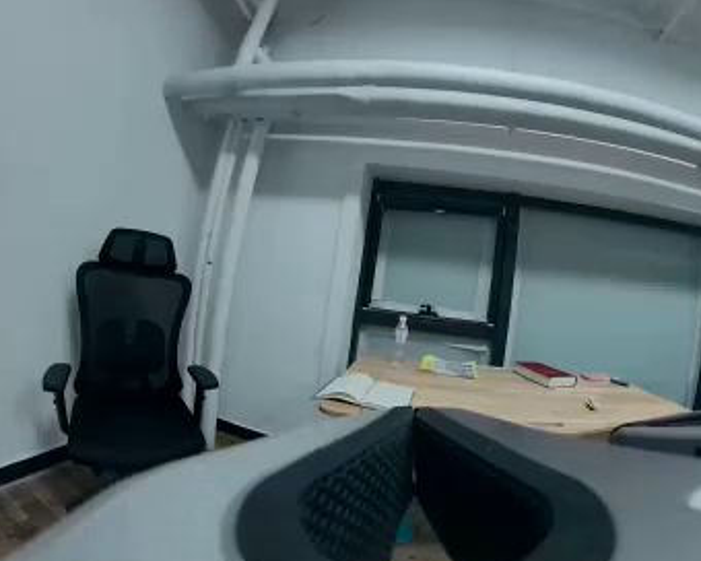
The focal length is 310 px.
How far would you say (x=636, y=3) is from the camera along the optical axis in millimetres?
1116

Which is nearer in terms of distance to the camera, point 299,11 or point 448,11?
point 448,11

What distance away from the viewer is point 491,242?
6.193ft

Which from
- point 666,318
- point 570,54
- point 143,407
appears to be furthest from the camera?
point 666,318

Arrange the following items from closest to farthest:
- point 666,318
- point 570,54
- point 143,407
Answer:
point 143,407
point 570,54
point 666,318

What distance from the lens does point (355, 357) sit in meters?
2.059

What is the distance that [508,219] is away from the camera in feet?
5.835

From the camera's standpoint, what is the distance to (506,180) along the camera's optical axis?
1.606 meters

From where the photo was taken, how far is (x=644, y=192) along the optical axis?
1330 mm

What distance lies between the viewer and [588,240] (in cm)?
171.6

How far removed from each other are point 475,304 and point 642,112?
1.449 meters

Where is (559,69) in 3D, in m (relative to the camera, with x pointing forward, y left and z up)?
(1.388, -1.238, 1.310)

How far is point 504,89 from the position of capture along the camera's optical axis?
1.083m

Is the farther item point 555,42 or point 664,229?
point 664,229

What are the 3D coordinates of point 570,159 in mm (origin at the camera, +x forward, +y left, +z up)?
(1468, -1277, 715)

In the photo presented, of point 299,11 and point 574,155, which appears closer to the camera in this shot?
point 574,155

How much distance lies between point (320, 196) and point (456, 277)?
3.297ft

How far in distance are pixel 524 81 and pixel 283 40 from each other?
167.5cm

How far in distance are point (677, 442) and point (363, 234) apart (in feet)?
6.317

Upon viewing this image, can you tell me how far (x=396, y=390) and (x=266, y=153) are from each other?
165.8 cm

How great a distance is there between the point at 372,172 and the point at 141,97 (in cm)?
140.8

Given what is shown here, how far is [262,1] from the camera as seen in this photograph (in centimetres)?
144.5

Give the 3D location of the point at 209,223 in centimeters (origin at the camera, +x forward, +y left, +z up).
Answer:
(177.0, 82.5, 31.7)
